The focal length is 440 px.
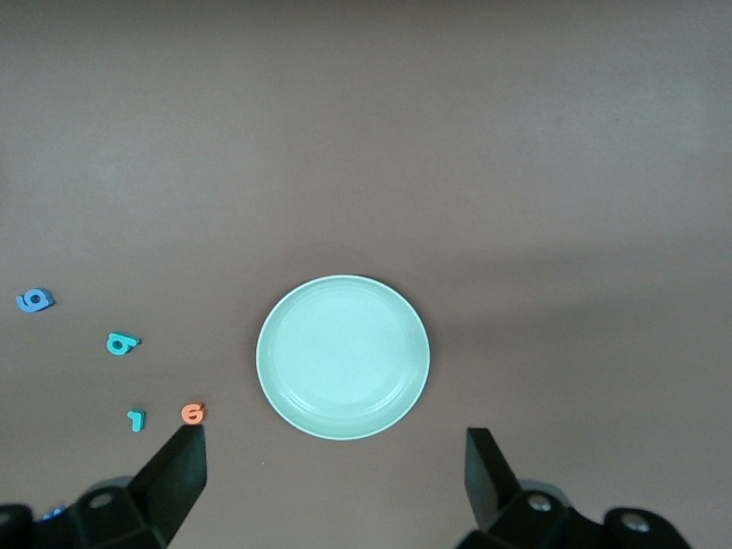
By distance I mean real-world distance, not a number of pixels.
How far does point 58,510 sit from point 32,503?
3.2 centimetres

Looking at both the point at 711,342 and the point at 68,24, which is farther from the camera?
the point at 711,342

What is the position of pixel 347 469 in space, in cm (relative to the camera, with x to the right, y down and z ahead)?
(-2.8, 24.6, 56.0)

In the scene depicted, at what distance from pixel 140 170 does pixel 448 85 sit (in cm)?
35.6

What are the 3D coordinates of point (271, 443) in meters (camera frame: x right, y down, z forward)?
(-0.121, 0.208, 0.550)

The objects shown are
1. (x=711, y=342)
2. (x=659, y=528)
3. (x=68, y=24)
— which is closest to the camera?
(x=659, y=528)

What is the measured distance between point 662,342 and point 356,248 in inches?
15.75

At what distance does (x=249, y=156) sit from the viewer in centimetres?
49.2

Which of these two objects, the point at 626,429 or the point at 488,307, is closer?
the point at 488,307

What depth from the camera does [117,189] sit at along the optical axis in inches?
19.36

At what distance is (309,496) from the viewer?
565mm

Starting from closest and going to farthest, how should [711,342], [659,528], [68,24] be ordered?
[659,528] → [68,24] → [711,342]

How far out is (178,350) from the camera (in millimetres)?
526

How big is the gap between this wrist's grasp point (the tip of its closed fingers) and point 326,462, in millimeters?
433

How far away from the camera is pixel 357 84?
483 millimetres

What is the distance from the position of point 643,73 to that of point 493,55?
0.173m

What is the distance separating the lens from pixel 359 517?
0.573 metres

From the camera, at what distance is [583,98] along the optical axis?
49.6cm

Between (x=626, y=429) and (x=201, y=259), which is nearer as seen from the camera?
(x=201, y=259)

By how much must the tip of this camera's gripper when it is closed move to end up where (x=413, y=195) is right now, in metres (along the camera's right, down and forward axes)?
(0.062, -0.153, 0.342)

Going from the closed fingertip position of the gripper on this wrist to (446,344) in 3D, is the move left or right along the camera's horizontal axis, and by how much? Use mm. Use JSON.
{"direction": "right", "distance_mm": 105}

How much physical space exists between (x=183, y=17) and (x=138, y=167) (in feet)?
0.546

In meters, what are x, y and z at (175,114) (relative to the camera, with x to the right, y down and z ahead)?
(-0.211, -0.177, 0.481)

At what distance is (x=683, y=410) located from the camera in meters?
0.564

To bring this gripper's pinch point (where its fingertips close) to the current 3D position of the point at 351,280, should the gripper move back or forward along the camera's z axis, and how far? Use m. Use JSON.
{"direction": "forward", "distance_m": 0.341}

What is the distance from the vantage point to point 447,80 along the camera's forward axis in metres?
0.487

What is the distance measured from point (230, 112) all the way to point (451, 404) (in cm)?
42.9
